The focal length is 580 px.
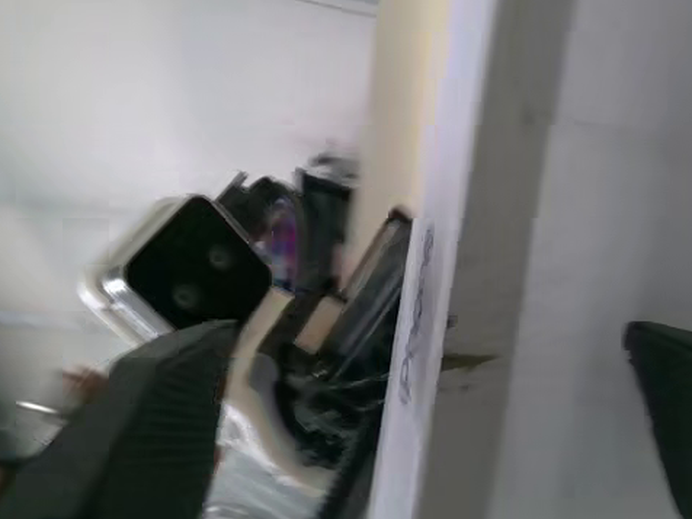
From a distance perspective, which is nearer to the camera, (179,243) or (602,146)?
(602,146)

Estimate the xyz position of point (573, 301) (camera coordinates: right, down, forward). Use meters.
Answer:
(0.039, 0.007, 0.097)

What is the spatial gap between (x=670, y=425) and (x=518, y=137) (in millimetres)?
50

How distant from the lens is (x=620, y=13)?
3.66 inches

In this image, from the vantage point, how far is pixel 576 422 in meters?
0.096

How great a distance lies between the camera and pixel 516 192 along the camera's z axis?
0.302 ft

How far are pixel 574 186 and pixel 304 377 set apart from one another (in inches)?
4.13

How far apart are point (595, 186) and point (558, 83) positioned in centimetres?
1.8

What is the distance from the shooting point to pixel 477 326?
9.2 cm

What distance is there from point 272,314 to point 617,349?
116 millimetres

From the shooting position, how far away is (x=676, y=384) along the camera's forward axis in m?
0.080

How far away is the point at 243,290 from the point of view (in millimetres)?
190

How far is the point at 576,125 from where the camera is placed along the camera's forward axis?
0.094m

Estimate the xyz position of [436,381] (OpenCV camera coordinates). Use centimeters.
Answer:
(1.5, 1.9, 9.0)

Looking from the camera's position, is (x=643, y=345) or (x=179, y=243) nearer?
(x=643, y=345)

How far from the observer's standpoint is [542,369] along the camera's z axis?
0.096 metres

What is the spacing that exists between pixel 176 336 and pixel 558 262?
0.064 metres

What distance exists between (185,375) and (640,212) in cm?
7.9

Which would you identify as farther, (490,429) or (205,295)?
(205,295)

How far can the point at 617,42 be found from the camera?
0.307 ft

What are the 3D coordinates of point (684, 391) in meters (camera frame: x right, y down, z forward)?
(0.049, 0.019, 0.078)
